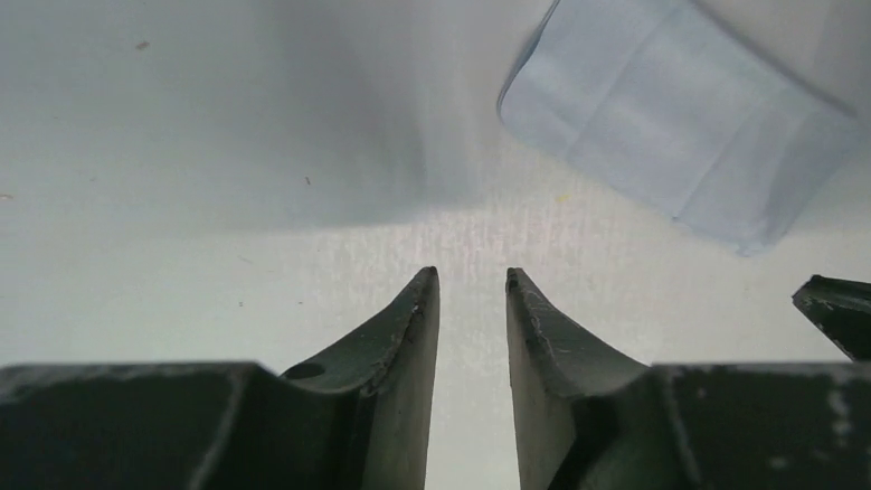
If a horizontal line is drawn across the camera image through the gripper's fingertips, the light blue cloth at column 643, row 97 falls above it.
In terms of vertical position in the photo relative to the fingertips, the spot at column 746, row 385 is further down.
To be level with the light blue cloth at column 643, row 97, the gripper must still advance 6.0 cm.
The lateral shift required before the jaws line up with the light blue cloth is 6.1 cm to the right.
